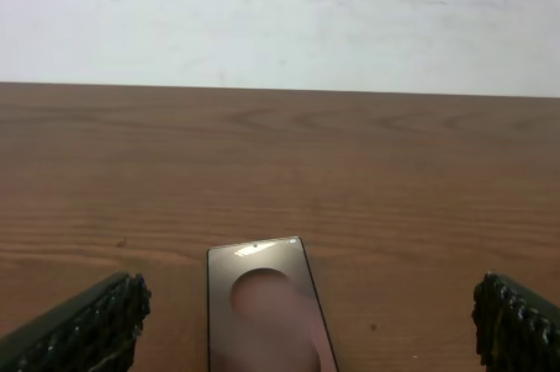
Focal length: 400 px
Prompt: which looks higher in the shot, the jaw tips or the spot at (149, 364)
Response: The jaw tips.

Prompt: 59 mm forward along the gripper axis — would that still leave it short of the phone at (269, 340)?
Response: Yes.

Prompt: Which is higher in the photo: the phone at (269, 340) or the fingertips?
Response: The fingertips.

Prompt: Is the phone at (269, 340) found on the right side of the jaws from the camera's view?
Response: No.

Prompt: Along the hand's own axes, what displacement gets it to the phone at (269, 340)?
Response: 28 mm left; 153 mm down; 111 mm forward.

